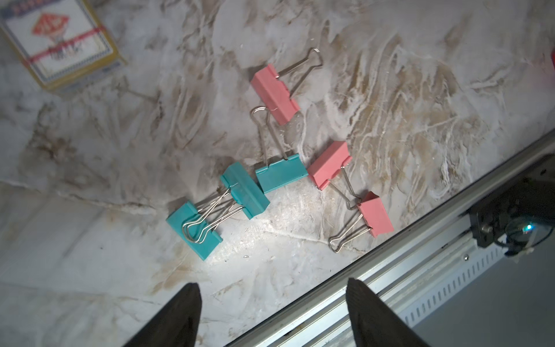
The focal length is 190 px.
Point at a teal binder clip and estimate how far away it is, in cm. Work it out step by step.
Position in the image: (284, 171)
Endpoints: (252, 110), (286, 184)
Size in pixels = √((286 - 252)² + (184 - 110)²) = 81 px
Real size ≈ 7.8 cm
Distance = focal length · real size / size in pixels = 190 · 7.8 / 81 = 18.3 cm
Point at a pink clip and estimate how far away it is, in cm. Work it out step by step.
Position in the image: (334, 159)
Endpoints: (313, 181), (347, 146)
Size in pixels = √((347 - 313)² + (181 - 146)²) = 49 px
Real size ≈ 5.2 cm
Distance = focal length · real size / size in pixels = 190 · 5.2 / 49 = 20.2 cm
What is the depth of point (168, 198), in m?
0.186
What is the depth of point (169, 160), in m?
0.182
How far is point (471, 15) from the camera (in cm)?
25.3
